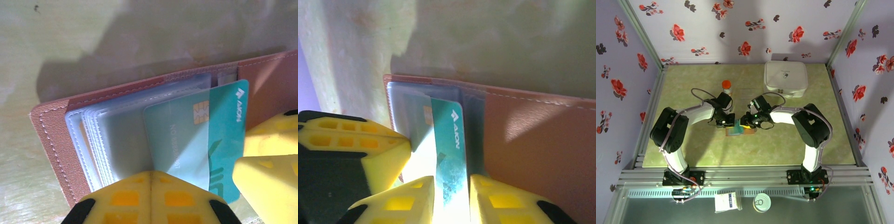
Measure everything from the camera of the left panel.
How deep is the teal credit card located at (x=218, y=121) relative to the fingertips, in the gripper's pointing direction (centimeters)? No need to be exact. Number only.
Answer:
1
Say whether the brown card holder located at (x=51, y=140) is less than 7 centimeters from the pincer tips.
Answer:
yes
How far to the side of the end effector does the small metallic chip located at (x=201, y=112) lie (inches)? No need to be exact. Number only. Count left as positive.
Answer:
-1
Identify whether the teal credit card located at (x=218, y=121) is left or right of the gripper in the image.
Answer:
right
